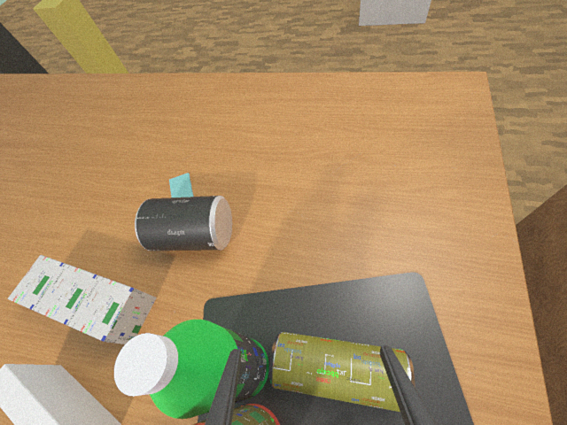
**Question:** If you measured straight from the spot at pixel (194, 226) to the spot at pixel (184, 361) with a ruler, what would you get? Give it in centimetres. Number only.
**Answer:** 20.0

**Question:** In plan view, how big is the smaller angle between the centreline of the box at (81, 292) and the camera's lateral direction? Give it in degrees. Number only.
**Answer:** 19

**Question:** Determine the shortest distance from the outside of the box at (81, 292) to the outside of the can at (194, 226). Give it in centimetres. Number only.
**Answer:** 5.1

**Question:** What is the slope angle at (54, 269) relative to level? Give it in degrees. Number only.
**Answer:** 0

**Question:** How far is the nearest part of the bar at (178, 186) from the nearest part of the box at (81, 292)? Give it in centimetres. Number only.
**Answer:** 13.2

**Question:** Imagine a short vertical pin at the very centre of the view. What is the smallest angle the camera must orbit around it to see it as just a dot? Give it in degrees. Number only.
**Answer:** 31

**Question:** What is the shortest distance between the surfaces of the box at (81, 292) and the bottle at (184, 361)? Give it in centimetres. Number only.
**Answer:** 11.5

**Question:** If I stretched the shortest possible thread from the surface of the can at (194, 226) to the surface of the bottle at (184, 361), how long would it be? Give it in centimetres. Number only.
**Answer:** 10.8

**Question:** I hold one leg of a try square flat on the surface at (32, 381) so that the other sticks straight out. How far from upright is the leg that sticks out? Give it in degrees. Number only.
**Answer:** 90

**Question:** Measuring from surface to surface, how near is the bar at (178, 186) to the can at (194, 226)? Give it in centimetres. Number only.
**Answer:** 2.0

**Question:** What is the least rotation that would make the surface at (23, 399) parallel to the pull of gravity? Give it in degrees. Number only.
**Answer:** 90

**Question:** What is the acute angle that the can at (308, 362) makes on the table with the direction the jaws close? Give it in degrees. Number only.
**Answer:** 10

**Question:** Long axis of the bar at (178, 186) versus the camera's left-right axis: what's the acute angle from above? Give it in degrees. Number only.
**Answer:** 72

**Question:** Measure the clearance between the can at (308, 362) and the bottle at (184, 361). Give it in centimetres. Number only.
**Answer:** 0.9

